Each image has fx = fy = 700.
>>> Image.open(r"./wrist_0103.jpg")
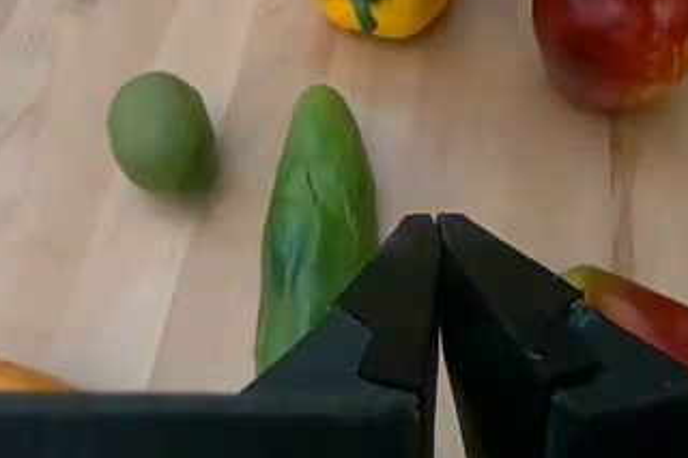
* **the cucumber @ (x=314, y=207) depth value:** 277 mm.
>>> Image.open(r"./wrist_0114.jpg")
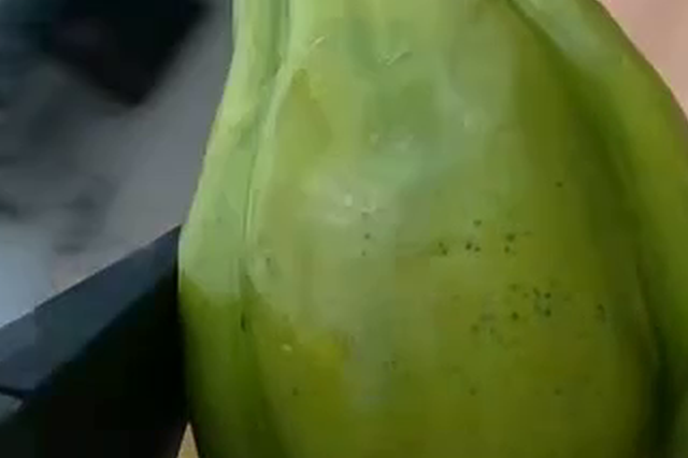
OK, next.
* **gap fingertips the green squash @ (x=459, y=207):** 44 mm.
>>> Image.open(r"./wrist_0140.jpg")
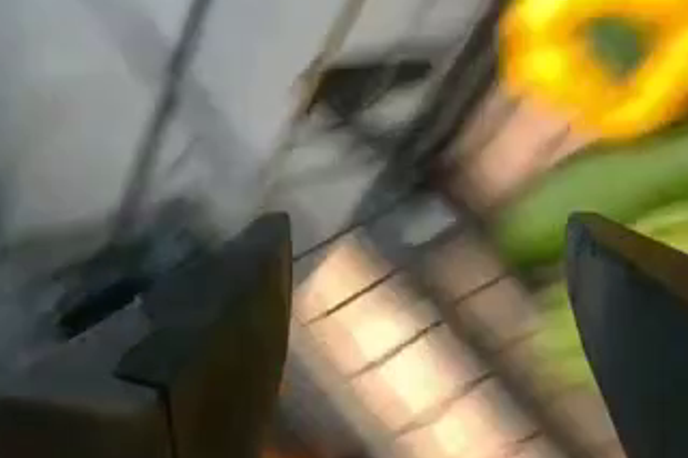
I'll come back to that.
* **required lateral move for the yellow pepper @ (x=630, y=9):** Right.
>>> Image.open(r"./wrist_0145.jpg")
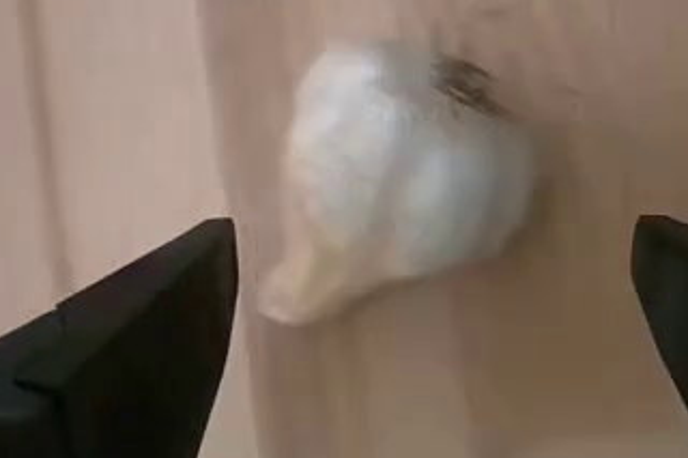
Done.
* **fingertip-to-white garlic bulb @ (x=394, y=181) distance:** 14 mm.
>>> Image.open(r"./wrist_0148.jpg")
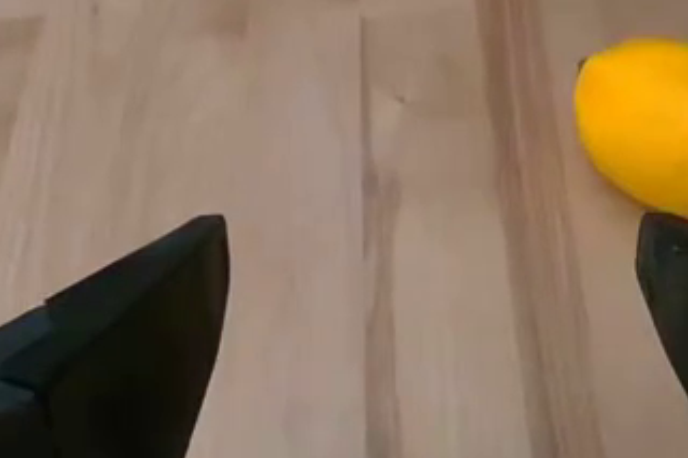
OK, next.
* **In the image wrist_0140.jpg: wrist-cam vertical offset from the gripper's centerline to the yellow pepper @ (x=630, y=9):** Up: 17 mm.
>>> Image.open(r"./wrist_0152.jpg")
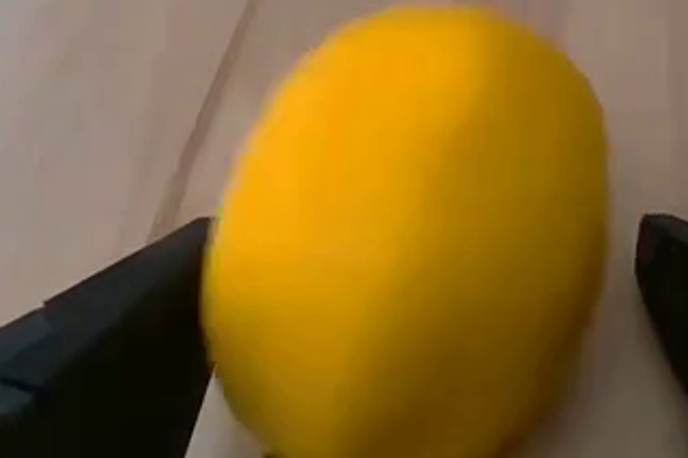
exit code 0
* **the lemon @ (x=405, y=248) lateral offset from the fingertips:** Left: 6 mm.
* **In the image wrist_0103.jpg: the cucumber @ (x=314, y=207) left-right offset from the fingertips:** Left: 31 mm.
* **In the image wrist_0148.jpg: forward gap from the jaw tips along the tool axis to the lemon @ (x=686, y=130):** 89 mm.
